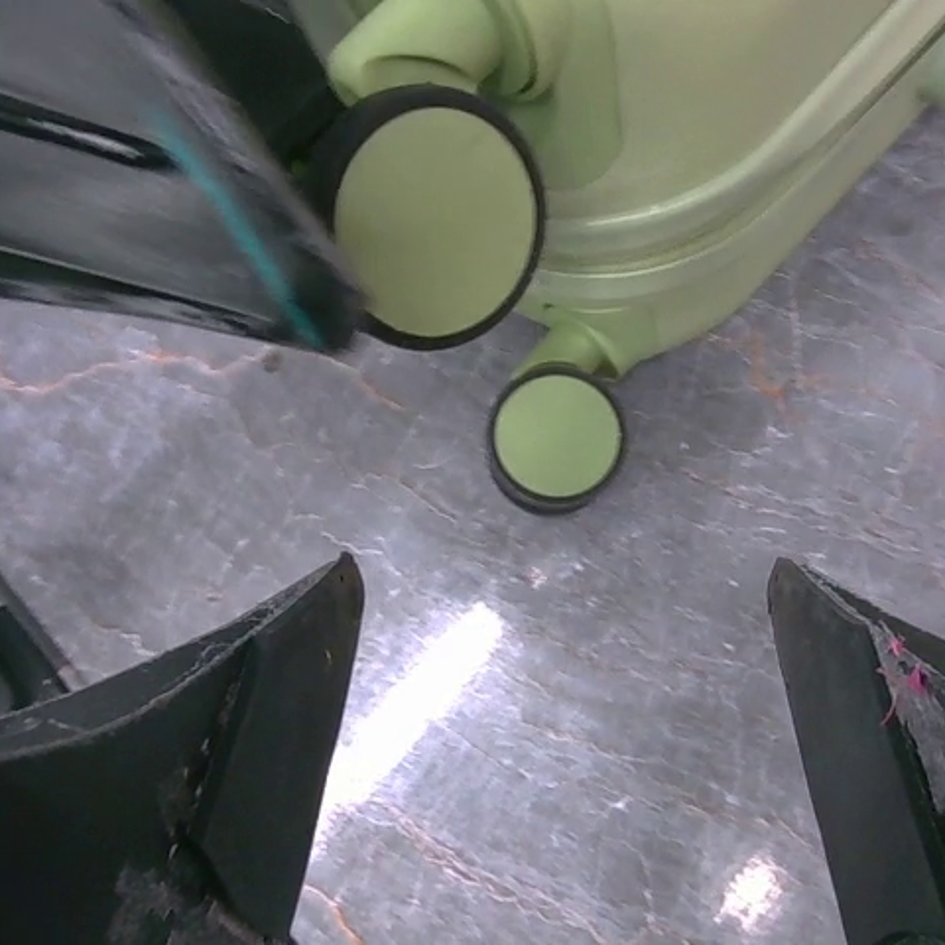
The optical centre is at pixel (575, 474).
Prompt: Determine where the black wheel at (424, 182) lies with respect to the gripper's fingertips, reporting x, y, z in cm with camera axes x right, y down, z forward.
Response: -2.7, -7.8, 0.0

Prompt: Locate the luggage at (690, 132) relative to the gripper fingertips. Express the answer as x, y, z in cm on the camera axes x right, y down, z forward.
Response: 3.3, -11.3, 5.7

